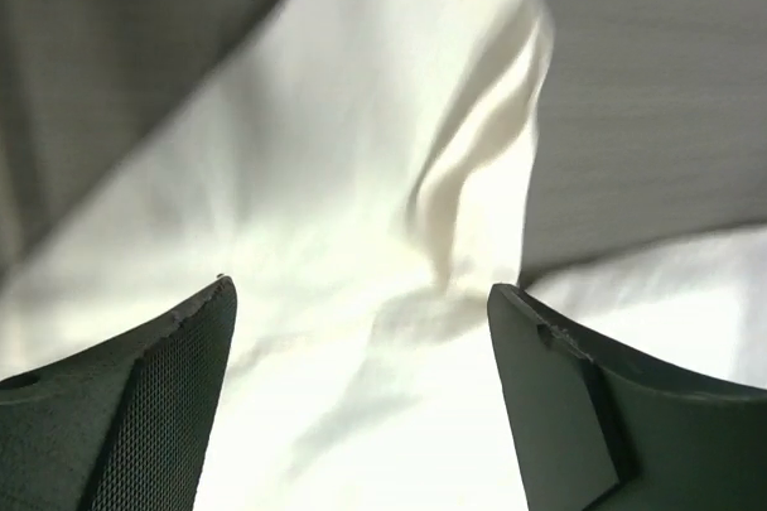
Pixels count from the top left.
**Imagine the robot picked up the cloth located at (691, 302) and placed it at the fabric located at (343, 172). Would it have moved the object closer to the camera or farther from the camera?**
closer

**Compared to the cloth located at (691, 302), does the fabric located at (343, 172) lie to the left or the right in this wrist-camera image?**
left

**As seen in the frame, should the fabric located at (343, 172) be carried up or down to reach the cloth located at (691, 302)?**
down

